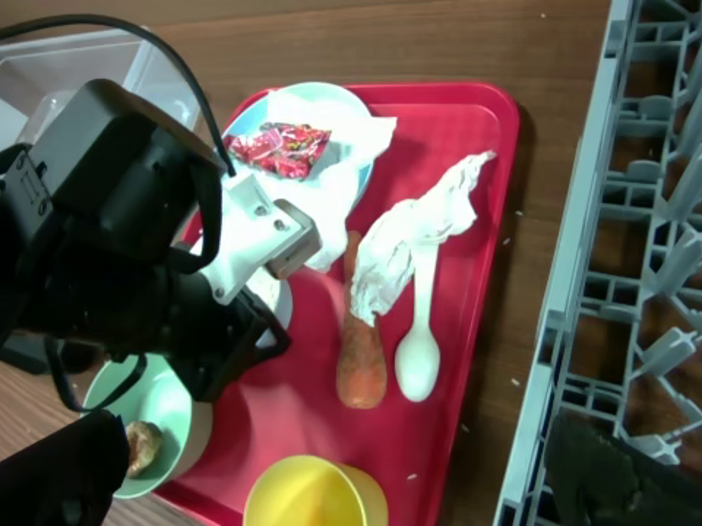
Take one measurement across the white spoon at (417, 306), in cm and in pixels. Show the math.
Physical size ≈ 12.1 cm
Opposite edges: (417, 244), (417, 401)
Apparent size = 401 - 244 = 157 px
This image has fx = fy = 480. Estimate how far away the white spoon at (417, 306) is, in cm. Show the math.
Distance from the camera = focal length × physical size / apparent size = 480 × 12.1 / 157 = 37.0 cm
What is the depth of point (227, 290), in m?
0.28
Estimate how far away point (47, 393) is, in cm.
49.7
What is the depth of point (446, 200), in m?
0.37
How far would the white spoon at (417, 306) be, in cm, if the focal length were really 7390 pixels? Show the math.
Distance from the camera = focal length × physical size / apparent size = 7390 × 12.1 / 157 = 569.5 cm
